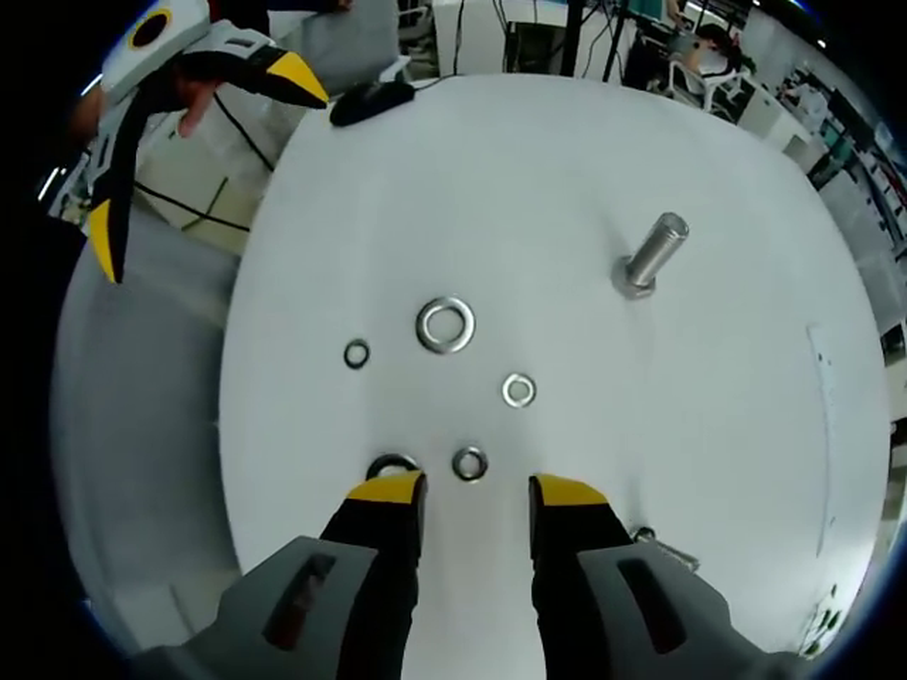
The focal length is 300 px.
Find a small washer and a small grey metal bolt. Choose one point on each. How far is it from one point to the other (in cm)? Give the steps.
Small washer: pixel (448, 303), depth ≈ 18.0 cm
Small grey metal bolt: pixel (634, 272), depth ≈ 16.2 cm
Gap across the image ≈ 11.7 cm
Depth gap = 18.0 − 16.2 = 1.8 cm
Straight-line distance = √(gap across the image² + depth gap²) = √(11.7² + 1.8²) = 11.8 cm
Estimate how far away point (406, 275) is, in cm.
18.9
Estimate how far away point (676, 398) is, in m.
0.15
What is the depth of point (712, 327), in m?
0.17
